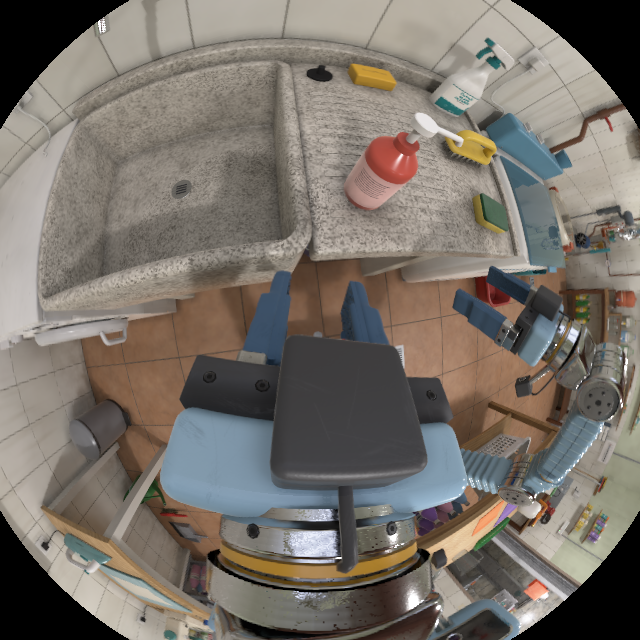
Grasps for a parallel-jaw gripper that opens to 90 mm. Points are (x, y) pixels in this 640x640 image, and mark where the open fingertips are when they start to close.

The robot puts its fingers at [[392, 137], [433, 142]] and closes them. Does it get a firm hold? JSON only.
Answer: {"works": false, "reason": "finger_hits_object"}

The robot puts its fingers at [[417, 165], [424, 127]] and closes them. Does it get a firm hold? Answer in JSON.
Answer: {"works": true}

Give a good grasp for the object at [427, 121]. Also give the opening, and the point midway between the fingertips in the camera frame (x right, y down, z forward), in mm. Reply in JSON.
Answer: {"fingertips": [[405, 122], [427, 157]], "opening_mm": 49, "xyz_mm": [101, -190, 166]}

